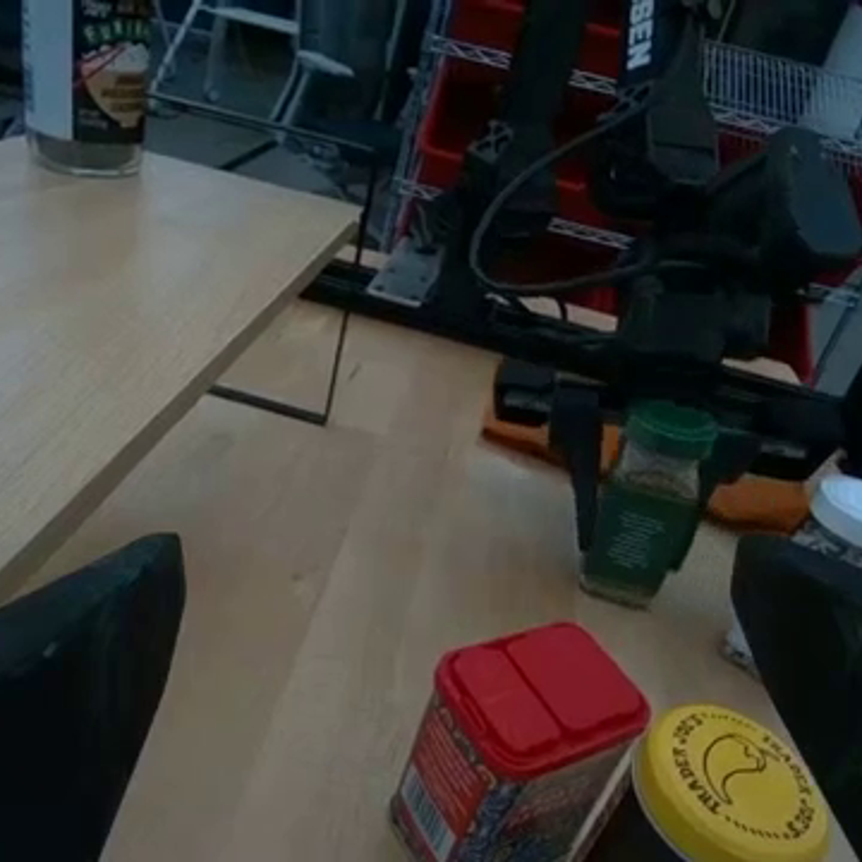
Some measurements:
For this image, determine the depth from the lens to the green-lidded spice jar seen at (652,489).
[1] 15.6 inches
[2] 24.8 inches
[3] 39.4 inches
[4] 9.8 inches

[1]

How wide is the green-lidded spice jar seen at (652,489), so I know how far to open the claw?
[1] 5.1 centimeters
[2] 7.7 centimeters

[1]

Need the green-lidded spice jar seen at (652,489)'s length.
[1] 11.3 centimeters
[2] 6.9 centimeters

[1]

